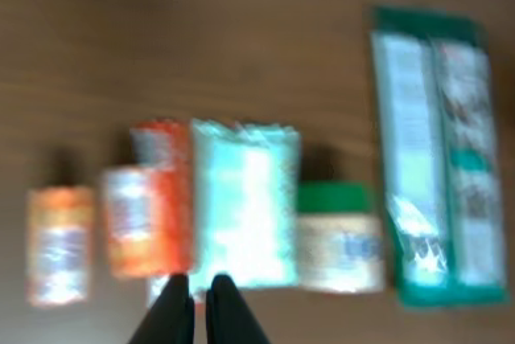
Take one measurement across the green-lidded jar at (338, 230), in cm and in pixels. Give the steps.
Physical span ≈ 8.4 cm
Edges: (337, 182), (341, 293)
Span in the image = sqrt((341 - 337)^2 + (293 - 182)^2) = 111 px
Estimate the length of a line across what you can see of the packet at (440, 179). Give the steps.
Physical span ≈ 30.0 cm
Edges: (427, 11), (451, 305)
Span in the image = sqrt((451 - 427)^2 + (305 - 11)^2) = 295 px
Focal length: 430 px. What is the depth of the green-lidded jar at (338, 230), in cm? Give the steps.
Depth = focal length * physical span / span in the image = 430 * 8.4 / 111 = 32.5 cm
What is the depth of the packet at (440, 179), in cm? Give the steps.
Depth = focal length * physical span / span in the image = 430 * 30.0 / 295 = 43.7 cm
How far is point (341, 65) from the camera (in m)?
0.420
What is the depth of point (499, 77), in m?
0.477
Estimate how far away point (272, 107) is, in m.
0.393
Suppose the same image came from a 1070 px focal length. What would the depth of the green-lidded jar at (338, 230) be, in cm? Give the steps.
Depth = focal length * physical span / span in the image = 1070 * 8.4 / 111 = 81.0 cm
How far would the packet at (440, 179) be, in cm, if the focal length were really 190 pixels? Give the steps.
Depth = focal length * physical span / span in the image = 190 * 30.0 / 295 = 19.3 cm
